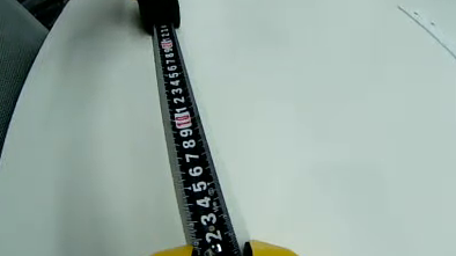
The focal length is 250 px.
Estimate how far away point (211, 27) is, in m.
0.261
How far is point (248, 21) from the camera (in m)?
0.264
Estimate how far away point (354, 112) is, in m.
0.180
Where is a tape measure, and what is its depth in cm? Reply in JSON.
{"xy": [208, 226], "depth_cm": 12.0}
